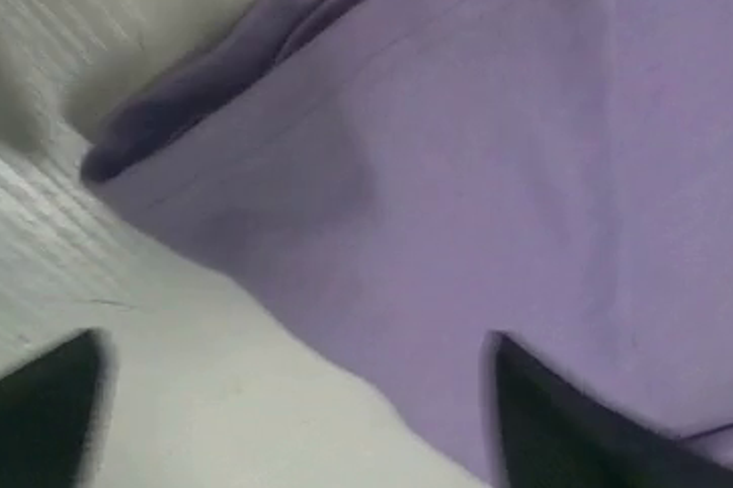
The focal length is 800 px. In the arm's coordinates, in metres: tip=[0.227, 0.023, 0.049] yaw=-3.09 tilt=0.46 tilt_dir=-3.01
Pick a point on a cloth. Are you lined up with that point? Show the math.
Cloth: at (614, 98)
Spot straight below the gripper: (213, 202)
Error right in the picture ~ 0.113 m
Error up in the picture ~ -0.009 m, after correcting for the viewing angle (in raw pixels, the point is above the landing spot)
Picture right, in the arm's axes = (cos(yaw), sin(yaw)) = (cos(-3.09), sin(-3.09)) = (-0.999, -0.052)
Picture up, in the arm's axes = (-sin(yaw), cos(yaw)) = (0.052, -0.999)
Move = error right * picture right + error up * picture up = 0.113 * (-0.999, -0.052) + (-0.009) * (0.052, -0.999) = (-0.113, 0.003) m
New position = tip + move = (0.227, 0.023) + (-0.113, 0.003) = (0.114, 0.026) m
Length of the move = sqrt((-0.113)**2 + 0.003**2) = 0.113 m
Lined up (within 0.02 m)? 0.113 >= 0.02, so no
